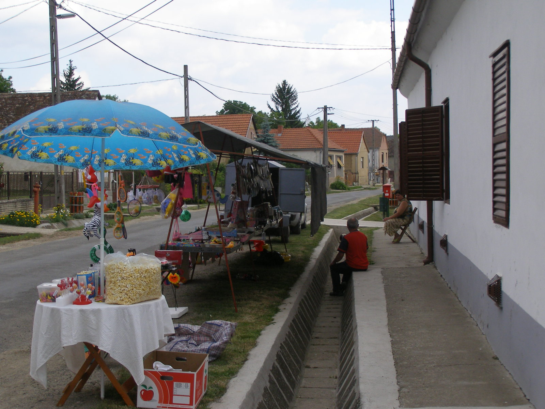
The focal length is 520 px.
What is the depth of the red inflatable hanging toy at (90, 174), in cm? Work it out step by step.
Endpoints: (90, 164), (90, 183)
Real size ≈ 19.8 cm
Size in the image = 183 − 164 = 19 px
Distance from the camera = focal length × real size / size in the image = 520 × 19.8 / 19 = 541.9 cm
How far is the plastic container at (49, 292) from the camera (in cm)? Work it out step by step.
Endpoints: (37, 289), (59, 289)
Real size ≈ 18.1 cm
Size in the image = 59 − 37 = 22 px
Distance from the camera = focal length × real size / size in the image = 520 × 18.1 / 22 = 427.8 cm
